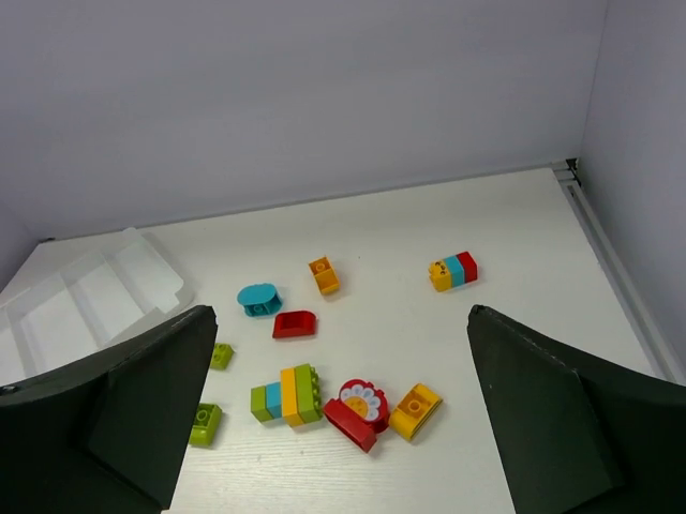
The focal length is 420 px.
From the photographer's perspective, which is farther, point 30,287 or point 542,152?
point 30,287

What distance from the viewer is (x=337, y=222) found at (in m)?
0.76

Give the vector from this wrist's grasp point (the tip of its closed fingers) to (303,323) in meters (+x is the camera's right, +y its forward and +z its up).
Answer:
(-0.050, 0.450, -0.076)

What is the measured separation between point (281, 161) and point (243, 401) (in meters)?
0.43

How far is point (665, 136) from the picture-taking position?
48.2 cm

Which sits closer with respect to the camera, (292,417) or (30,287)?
(292,417)

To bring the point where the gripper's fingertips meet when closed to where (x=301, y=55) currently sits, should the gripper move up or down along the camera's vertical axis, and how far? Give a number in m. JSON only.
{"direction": "up", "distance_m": 0.328}

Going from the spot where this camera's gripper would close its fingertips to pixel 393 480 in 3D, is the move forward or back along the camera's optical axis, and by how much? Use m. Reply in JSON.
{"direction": "forward", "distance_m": 0.296}

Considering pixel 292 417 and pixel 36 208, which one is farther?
pixel 36 208

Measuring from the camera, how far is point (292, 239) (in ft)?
2.49

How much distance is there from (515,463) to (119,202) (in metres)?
0.94

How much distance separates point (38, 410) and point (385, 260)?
0.62m

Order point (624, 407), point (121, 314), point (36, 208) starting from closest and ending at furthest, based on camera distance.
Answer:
1. point (624, 407)
2. point (121, 314)
3. point (36, 208)

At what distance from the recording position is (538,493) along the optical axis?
9.5 cm

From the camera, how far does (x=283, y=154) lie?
776 mm

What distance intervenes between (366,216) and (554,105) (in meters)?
0.36

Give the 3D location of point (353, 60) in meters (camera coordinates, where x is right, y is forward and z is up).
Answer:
(0.021, 0.645, 0.299)

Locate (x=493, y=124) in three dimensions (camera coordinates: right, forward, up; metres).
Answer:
(0.260, 0.707, 0.220)

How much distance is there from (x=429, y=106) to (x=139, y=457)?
0.69 m

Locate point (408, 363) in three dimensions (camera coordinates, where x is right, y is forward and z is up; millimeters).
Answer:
(89, 537, -138)

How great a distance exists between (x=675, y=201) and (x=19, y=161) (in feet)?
3.55

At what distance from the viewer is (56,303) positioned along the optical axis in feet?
2.56

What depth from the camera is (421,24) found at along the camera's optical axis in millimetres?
601

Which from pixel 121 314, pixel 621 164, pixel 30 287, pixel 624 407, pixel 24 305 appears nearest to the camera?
pixel 624 407

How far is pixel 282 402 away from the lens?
0.50 meters

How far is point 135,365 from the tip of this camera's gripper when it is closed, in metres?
0.07

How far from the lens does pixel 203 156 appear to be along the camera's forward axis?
79.1 centimetres
